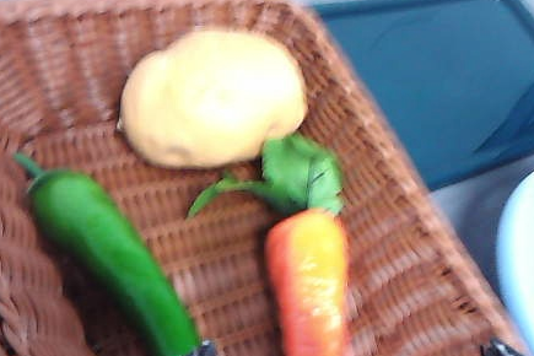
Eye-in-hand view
**Suppose an object were set at the exact midpoint of the green pepper @ <109, 252> and the yellow-brown potato. Would it show up right of the green pepper @ <109, 252> in the image?**
yes

**If crop_x is updated from the yellow-brown potato's center x to the green pepper @ <109, 252>'s center x, does the crop move toward the left or right?**
left

**If the camera had to dodge the black tray @ <453, 74>, which way should it dodge, left or right?**
left

**If the black tray @ <453, 74> is the target, which direction of camera turn would correct the aim, right or left?**
right

